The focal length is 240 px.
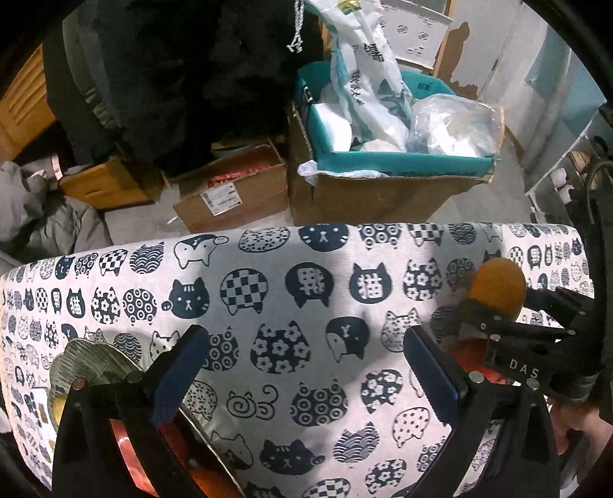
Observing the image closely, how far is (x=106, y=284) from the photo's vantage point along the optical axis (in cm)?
16.9

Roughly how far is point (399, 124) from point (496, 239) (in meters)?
0.233

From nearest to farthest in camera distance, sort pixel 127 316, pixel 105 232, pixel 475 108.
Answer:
pixel 127 316 < pixel 475 108 < pixel 105 232

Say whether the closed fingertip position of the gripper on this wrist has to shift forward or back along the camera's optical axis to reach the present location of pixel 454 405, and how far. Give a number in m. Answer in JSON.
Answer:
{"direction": "back", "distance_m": 0.074}

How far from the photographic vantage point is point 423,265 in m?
0.190

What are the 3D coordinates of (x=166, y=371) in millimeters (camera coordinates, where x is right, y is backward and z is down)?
(-51, -68, 42)

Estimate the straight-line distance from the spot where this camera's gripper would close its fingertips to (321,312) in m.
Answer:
0.037

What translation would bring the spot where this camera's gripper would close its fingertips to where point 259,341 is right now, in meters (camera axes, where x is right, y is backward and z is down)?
(-0.032, -0.026, 0.024)

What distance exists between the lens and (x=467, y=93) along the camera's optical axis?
103.3cm

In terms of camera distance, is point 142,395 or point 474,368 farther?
point 474,368

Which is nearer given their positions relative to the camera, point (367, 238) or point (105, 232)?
point (367, 238)

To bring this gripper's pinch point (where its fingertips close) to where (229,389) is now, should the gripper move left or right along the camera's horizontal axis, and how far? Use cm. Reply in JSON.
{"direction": "left", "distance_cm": 5.5}

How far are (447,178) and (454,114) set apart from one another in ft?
0.383

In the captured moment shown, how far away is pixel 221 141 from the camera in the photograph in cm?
56.7

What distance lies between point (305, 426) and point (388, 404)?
6.9 cm

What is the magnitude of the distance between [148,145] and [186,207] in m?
0.203

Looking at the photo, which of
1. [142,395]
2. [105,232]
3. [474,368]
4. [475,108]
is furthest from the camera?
[105,232]

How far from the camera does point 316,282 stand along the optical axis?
6.75 inches

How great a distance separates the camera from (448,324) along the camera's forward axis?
0.183 m

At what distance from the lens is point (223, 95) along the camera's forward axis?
322mm

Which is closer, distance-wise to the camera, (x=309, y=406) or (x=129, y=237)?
(x=309, y=406)

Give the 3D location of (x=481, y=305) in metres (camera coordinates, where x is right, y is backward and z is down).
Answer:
(0.135, -0.140, 0.036)

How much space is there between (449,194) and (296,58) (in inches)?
14.88

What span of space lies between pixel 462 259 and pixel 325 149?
20.7cm

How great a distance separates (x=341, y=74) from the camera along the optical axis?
9.99 inches

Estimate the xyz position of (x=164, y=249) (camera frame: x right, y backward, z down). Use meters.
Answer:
(-0.124, -0.181, -0.008)

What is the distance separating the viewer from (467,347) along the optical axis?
5.82 inches
